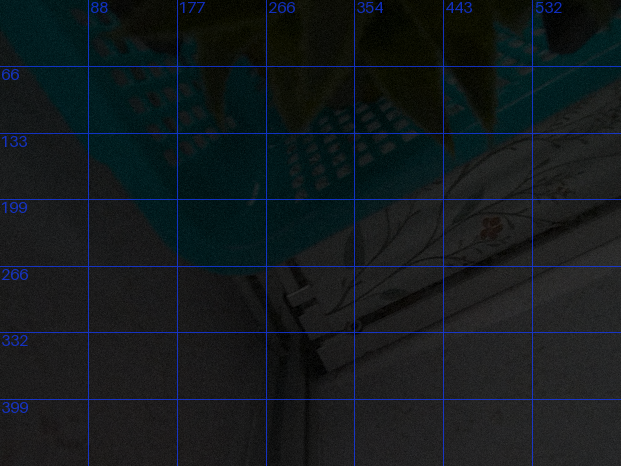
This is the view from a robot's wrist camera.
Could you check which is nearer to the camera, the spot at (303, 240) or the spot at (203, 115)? the spot at (303, 240)
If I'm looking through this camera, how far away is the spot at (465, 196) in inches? 11.5 inches
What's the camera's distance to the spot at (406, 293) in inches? 12.4 inches
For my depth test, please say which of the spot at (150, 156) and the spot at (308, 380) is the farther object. the spot at (308, 380)
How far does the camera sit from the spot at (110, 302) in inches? 8.8 inches
